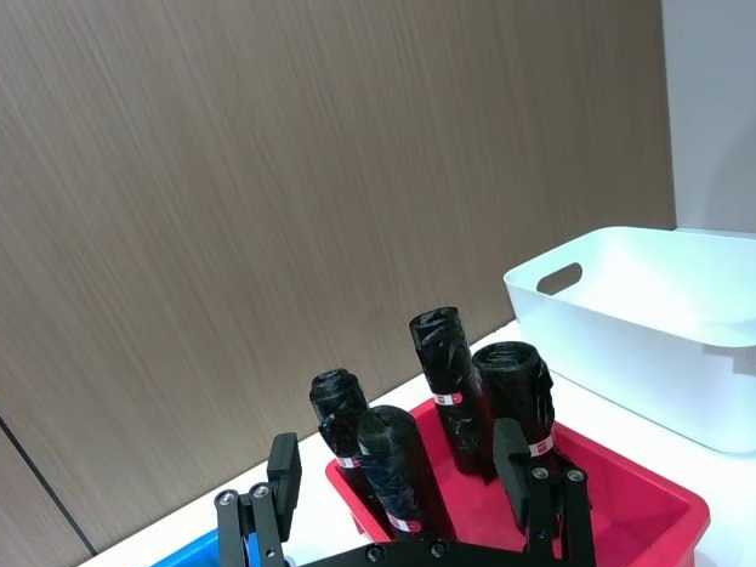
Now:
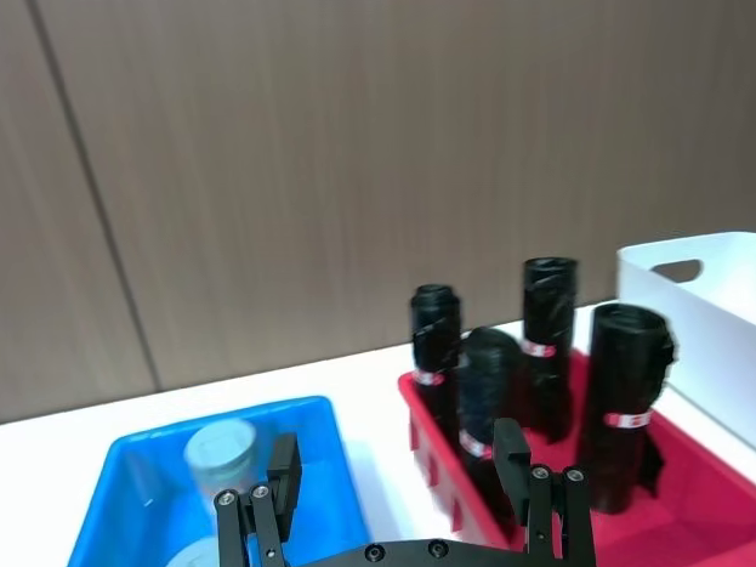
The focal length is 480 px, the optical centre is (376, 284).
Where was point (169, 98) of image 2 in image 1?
[25, 259]
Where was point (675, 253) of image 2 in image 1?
[553, 263]
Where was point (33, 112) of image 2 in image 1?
out of view
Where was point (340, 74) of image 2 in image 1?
[196, 190]
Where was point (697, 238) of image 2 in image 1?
[568, 244]
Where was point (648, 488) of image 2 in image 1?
hidden
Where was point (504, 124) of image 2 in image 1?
[367, 192]
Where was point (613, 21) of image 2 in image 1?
[434, 80]
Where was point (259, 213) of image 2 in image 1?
[151, 340]
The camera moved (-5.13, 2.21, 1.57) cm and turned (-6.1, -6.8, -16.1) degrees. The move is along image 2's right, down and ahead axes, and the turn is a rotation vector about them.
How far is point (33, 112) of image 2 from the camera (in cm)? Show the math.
Match in image 1: out of view, so can't triangulate
Estimated depth ≈ 42.6 cm
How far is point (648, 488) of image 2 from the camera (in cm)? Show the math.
Match in image 1: hidden, so can't triangulate
Estimated depth ≈ 37.5 cm
